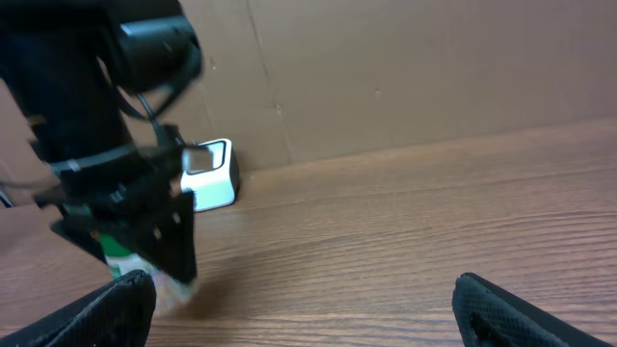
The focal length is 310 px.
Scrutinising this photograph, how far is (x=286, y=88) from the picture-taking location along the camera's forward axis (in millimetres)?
585

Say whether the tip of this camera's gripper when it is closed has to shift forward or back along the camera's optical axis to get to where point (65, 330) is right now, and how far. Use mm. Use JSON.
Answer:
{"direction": "back", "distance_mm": 33}

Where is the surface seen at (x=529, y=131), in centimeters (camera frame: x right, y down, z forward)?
(38.9, -7.1, 53.7)

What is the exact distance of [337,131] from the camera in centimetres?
60.9

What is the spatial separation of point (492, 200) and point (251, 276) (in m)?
0.317

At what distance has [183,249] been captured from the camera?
0.856 feet

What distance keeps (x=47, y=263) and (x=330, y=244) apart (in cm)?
48.1

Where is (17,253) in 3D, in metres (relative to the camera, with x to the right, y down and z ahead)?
(-0.534, 0.152, 0.575)

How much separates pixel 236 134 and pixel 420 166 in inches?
14.34

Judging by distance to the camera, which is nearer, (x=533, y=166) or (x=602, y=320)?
(x=602, y=320)

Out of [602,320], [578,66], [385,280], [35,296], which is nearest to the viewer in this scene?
[602,320]

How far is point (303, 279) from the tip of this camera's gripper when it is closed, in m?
0.271

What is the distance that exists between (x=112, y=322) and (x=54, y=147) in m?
0.199

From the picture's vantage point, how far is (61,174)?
0.228 metres

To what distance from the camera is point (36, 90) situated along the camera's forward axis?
8.00 inches

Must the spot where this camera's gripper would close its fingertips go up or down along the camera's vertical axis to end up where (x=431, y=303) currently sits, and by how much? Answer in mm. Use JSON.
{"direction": "down", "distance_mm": 86}

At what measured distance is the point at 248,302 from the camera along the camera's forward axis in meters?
0.340

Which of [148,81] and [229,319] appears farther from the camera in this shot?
[229,319]

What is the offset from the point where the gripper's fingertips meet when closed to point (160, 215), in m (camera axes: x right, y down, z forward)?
(-0.114, -0.001, 0.150)

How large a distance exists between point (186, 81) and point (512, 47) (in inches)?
19.94

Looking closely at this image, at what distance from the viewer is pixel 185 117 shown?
648 mm

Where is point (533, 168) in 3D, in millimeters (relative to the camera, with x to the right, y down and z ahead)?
(323, -6, 439)

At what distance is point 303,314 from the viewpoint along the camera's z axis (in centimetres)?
30.9

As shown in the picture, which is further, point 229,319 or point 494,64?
point 494,64

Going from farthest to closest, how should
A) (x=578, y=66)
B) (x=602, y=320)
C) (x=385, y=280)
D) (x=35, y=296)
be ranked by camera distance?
(x=578, y=66)
(x=35, y=296)
(x=385, y=280)
(x=602, y=320)

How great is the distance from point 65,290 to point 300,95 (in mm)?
478

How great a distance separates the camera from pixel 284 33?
1.776ft
